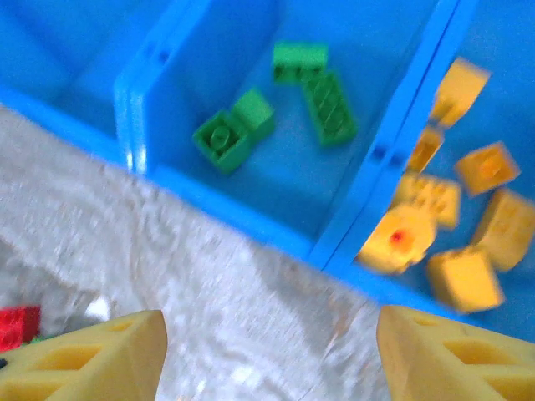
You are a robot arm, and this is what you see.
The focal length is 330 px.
<question>Pushing the yellow lego at pixel (487, 167) from its left side in the image, would it travel toward the edge or the middle of the photo?</question>
<answer>The edge.</answer>
<question>If someone looked at this image through the back of the sheet, on which side of the green brick at pixel (326, 100) would they see the orange lego at pixel (506, 229), right or left?</question>
<answer>Left.</answer>
<question>Would nudging the red lego at pixel (19, 322) rightward in the camera's view give it more room from the orange lego at pixel (506, 229)?</question>
<answer>No.</answer>
<question>Where, right or left, would the red lego at pixel (19, 322) be in a left-right mirrored copy of the picture?</question>
<answer>Right.</answer>
<question>To bring the yellow lego at pixel (487, 167) into the middle of the view after focusing on the green brick at pixel (326, 100), should I tell the operator to pan left or right?</question>
<answer>Right.</answer>
